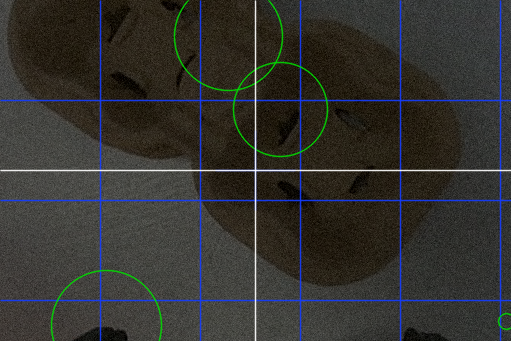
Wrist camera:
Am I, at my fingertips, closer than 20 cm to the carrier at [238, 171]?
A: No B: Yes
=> B: Yes
